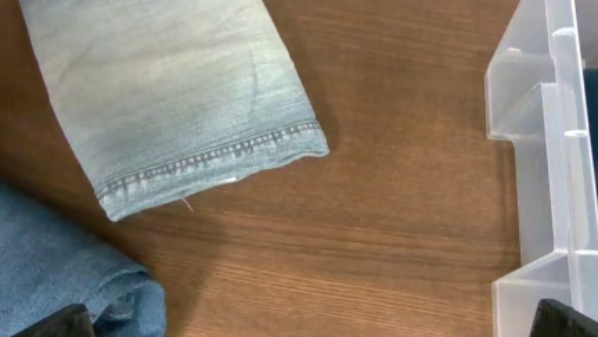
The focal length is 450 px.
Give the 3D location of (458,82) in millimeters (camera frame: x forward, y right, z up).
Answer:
(343, 124, 67)

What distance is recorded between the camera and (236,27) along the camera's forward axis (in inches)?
12.78

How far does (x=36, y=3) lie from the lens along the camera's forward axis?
0.313 m

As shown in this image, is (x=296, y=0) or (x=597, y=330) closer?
(x=597, y=330)

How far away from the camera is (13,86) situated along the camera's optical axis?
35.6 centimetres

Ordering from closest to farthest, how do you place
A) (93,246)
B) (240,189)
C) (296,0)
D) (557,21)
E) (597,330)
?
(597,330) < (557,21) < (93,246) < (240,189) < (296,0)

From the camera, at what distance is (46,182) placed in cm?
33.0

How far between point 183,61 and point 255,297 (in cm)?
16.6

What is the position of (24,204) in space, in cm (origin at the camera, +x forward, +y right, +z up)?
(28.0, -16.8, -2.2)

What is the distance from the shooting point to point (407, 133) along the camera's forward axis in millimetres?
331

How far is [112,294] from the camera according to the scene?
24.7cm

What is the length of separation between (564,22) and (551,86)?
1.15 inches

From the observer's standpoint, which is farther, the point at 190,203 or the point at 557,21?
the point at 190,203

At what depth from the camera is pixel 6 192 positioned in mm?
284

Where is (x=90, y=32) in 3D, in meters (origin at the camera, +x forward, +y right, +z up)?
(0.308, -0.141, 0.092)

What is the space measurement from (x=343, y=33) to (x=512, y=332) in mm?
245

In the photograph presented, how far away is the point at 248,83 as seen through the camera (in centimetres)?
30.9

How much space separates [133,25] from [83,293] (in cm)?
17.9

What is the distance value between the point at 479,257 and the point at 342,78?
0.540 feet

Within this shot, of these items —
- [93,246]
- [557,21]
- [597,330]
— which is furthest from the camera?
[93,246]

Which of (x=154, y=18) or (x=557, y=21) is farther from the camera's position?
(x=154, y=18)

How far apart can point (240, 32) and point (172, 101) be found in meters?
0.072

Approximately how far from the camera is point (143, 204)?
279mm
